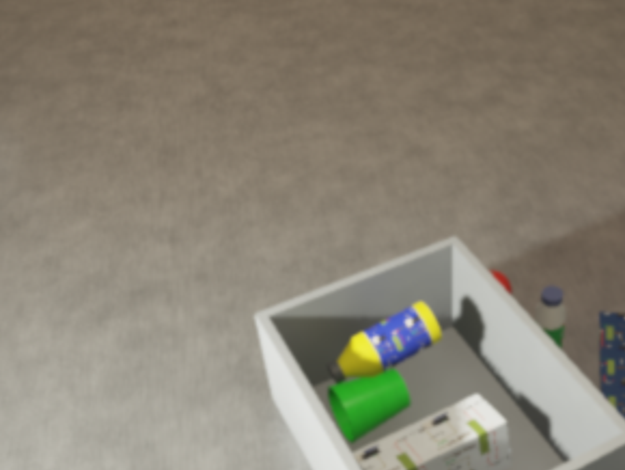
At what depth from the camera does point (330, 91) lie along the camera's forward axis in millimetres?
1873

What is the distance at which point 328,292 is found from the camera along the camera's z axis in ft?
3.818

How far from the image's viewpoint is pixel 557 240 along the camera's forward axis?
1444 millimetres

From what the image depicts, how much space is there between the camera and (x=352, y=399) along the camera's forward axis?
3.726 ft

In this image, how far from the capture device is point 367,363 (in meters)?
1.135

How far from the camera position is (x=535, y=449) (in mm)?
1130

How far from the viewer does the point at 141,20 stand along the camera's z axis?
7.198 ft

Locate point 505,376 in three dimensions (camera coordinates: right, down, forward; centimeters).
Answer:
(26.6, 19.7, 119.3)

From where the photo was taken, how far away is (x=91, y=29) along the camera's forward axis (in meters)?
2.179

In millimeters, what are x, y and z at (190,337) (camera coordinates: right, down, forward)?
(-181, 156, 1368)

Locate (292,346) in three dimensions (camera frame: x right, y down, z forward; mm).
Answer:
(-26, 149, 1193)

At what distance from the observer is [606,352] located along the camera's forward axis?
122.8 centimetres
